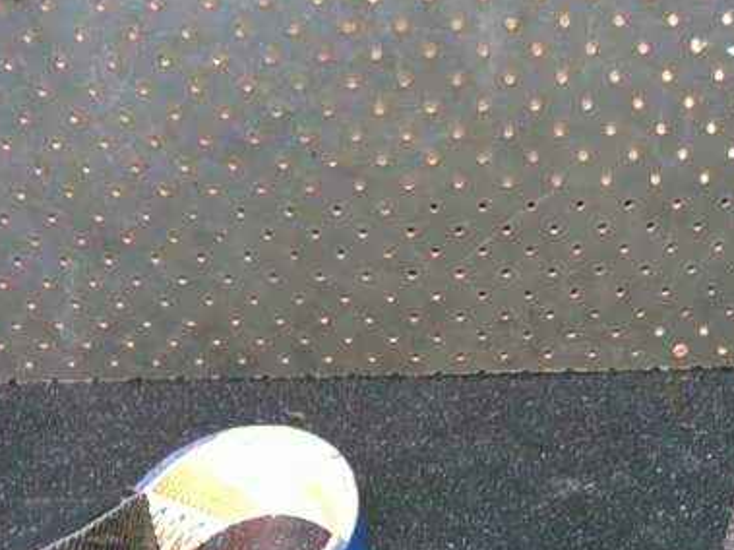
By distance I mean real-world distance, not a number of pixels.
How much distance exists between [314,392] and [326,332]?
0.04m

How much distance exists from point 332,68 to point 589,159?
0.14 metres

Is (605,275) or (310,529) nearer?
(310,529)

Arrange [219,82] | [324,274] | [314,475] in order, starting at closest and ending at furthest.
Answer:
1. [314,475]
2. [219,82]
3. [324,274]

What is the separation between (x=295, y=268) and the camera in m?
0.36

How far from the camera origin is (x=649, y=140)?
1.022 ft

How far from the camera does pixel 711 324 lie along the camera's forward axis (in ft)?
1.13

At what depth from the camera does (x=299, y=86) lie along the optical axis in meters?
0.33

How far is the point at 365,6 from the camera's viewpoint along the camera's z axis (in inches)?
12.08

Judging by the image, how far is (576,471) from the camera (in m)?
0.30

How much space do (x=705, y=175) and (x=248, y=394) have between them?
0.28m

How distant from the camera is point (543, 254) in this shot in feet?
1.12

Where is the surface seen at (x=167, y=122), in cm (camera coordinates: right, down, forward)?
(-10.1, -7.8, 34.3)

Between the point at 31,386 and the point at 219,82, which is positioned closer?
the point at 219,82

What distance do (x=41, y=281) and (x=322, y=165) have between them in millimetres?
181

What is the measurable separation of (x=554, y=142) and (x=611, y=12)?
0.212ft

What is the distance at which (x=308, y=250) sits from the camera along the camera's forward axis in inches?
14.14

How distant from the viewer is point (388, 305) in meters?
0.37

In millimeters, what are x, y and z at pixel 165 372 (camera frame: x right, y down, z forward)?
(-122, 60, 402)

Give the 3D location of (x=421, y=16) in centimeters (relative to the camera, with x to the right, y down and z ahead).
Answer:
(2.6, -12.2, 30.4)

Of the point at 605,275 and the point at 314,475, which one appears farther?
the point at 605,275

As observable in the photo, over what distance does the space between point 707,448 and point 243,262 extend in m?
0.27

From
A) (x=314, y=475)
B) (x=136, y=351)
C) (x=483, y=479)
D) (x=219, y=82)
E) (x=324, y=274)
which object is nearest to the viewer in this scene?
(x=314, y=475)
